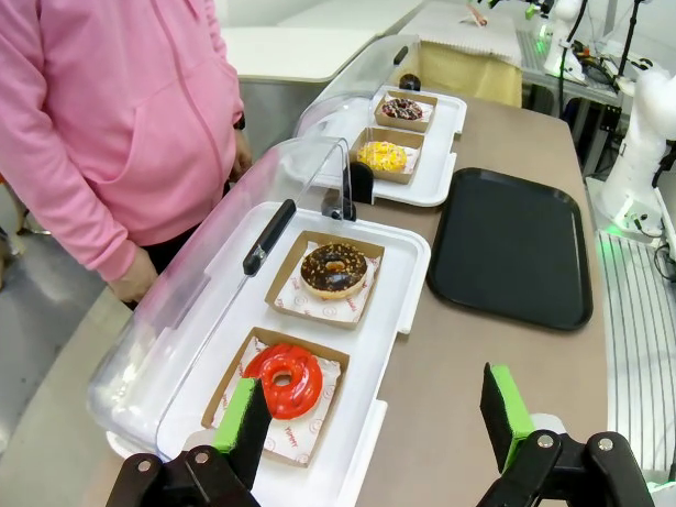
Question: What's the distance to the spot at pixel (283, 395) from the camera position?
Answer: 41.8 centimetres

Question: How far does the camera sit from the spot at pixel (597, 346)?
Answer: 48.0 centimetres

Question: whether the spot at pixel (619, 444) is farther from the viewer than the spot at pixel (128, 61)
Reply YES or NO.
Answer: NO

Question: How far is the spot at pixel (419, 341) from where the picture was taken?
Answer: 50.4 centimetres

Question: Camera distance of the square brown cardboard holder @ (305, 345)?
Answer: 47.3 centimetres

Question: How far does the spot at pixel (624, 184) lie from the point of view of this shot?
Answer: 80.3 centimetres

